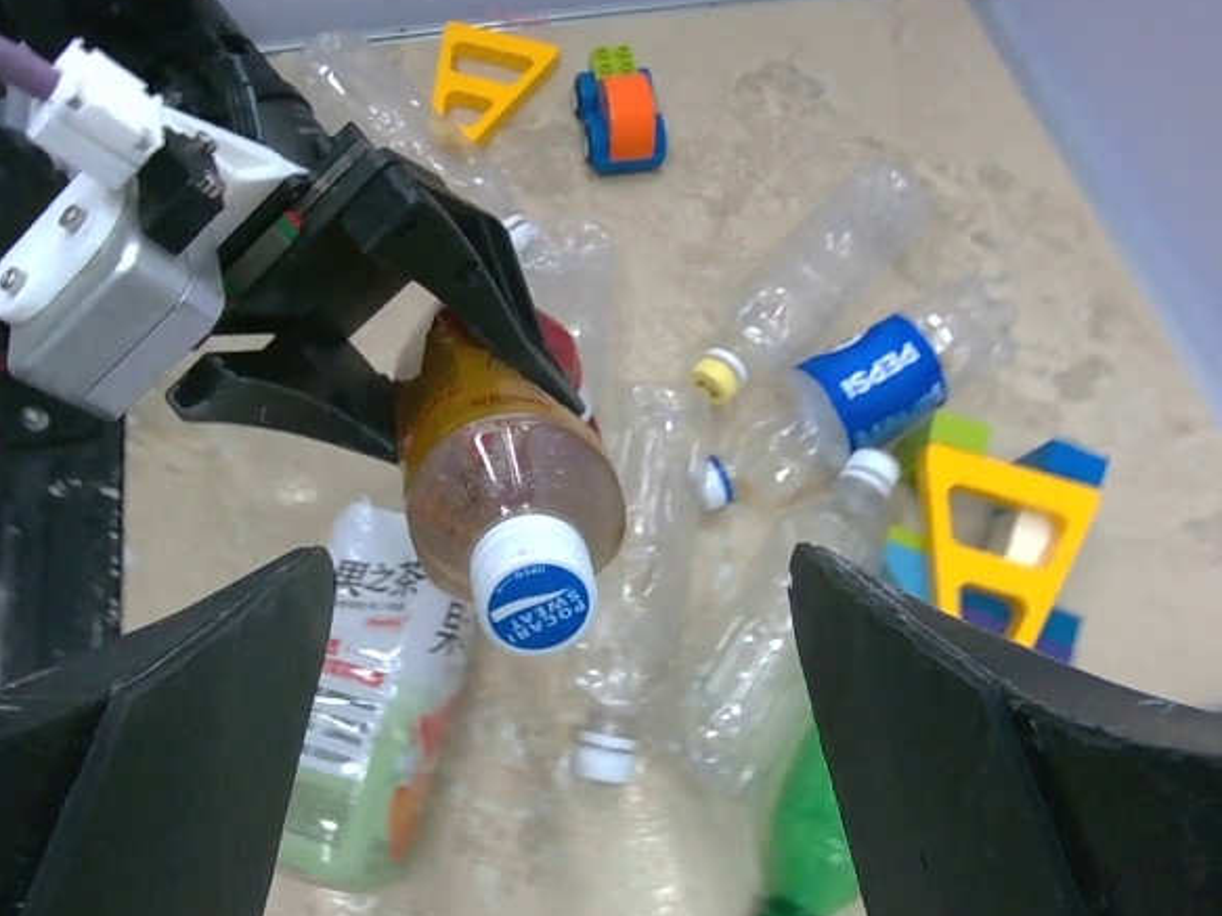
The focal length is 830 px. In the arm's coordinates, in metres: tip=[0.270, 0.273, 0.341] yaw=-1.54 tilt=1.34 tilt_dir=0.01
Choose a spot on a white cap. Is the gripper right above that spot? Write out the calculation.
White cap: at (535, 590)
Going straight down, the gripper lands at: (548, 643)
Gap right in the image ≈ -0.004 m
Gap up in the image ≈ 0.010 m
Image right, in the arm's axes = (cos(yaw), sin(yaw)) = (cos(-1.54), sin(-1.54)) = (0.031, -1.000)
Image up, in the arm's axes = (-sin(yaw), cos(yaw)) = (1.000, 0.031)
Move = gap right × image right + gap up × image up = -0.004 × (0.031, -1.000) + 0.010 × (1.000, 0.031) = (0.010, 0.004) m
New position = tip + move = (0.270, 0.273) + (0.010, 0.004) = (0.280, 0.277) m
Distance to move = √(0.010² + 0.004²) = 0.011 m
Lined up (within 0.02 m)? 0.011 < 0.02, so yes
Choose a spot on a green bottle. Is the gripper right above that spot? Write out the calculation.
Green bottle: at (810, 864)
Going straight down, the gripper lands at: (548, 643)
Gap right in the image ≈ 0.132 m
Gap up in the image ≈ -0.045 m
Image right, in the arm's axes = (cos(yaw), sin(yaw)) = (cos(-1.54), sin(-1.54)) = (0.031, -1.000)
Image up, in the arm's axes = (-sin(yaw), cos(yaw)) = (1.000, 0.031)
Move = gap right × image right + gap up × image up = 0.132 × (0.031, -1.000) + (-0.045) × (1.000, 0.031) = (-0.041, -0.133) m
New position = tip + move = (0.270, 0.273) + (-0.041, -0.133) = (0.229, 0.140) m
Distance to move = √((-0.041)² + (-0.133)²) = 0.139 m
Lined up (within 0.02 m)? 0.139 ≥ 0.02, so no
